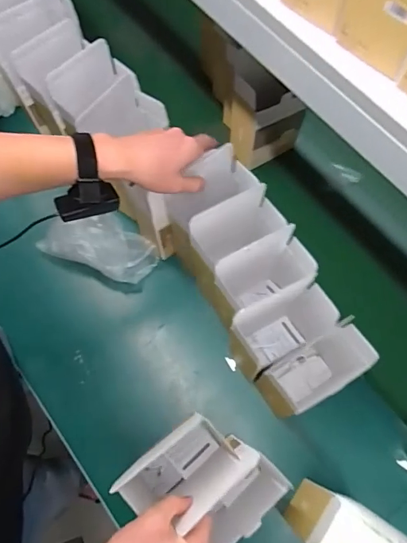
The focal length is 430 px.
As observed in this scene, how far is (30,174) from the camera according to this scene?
1.438ft

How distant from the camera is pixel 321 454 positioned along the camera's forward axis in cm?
70.5

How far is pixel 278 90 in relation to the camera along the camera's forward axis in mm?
696

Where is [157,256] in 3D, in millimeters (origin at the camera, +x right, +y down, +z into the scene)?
(-83, -26, 762)

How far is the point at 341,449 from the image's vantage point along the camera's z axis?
0.699 metres

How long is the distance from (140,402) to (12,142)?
0.450m

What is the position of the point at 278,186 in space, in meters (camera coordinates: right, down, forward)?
(0.147, -0.166, 0.835)

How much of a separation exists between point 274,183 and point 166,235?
0.263 metres

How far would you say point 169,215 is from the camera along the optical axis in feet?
2.169

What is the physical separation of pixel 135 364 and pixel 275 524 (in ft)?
1.109

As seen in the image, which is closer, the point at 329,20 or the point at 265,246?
the point at 329,20

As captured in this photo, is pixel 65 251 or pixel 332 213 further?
pixel 332 213

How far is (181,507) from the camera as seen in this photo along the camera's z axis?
0.458 meters

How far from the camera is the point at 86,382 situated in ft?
2.357

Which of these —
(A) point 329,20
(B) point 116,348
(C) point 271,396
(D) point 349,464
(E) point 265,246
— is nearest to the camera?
(A) point 329,20

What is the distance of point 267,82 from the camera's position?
2.278 ft

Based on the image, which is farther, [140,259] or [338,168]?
[338,168]

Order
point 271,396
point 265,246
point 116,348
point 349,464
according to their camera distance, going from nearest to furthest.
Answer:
point 265,246, point 271,396, point 349,464, point 116,348

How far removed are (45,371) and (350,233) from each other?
1.959 ft

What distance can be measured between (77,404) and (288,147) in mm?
616

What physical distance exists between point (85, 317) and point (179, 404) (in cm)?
25.8

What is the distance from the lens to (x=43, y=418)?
71.6 cm

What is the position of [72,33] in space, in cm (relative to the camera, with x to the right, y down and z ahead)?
(-20.6, -37.4, 66.9)
